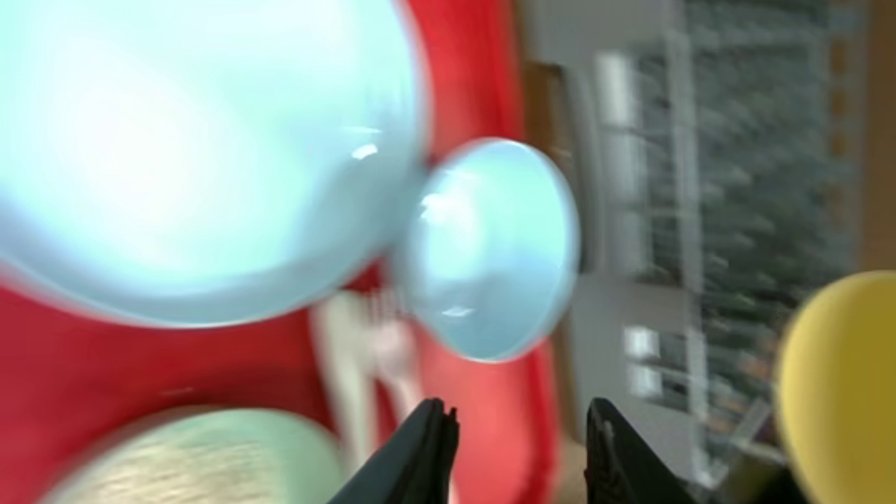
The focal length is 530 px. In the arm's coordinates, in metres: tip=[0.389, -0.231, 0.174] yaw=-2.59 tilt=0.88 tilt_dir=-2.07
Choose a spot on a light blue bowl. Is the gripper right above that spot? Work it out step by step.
Light blue bowl: at (485, 254)
Where the gripper would land: (206, 299)
Offset right in the image ≈ 0.158 m
Offset up in the image ≈ 0.009 m
Image right, in the arm's axes = (cos(yaw), sin(yaw)) = (cos(-2.59), sin(-2.59)) = (-0.852, -0.524)
Image up, in the arm's axes = (-sin(yaw), cos(yaw)) = (0.524, -0.852)
Move = offset right · image right + offset up · image up = 0.158 · (-0.852, -0.524) + 0.009 · (0.524, -0.852) = (-0.130, -0.090) m
Target = tip + move = (0.389, -0.231) + (-0.130, -0.090) = (0.259, -0.321) m
Distance to move = √((-0.130)² + (-0.090)²) = 0.158 m
Lined up (within 0.02 m)? 0.158 ≥ 0.02, so no
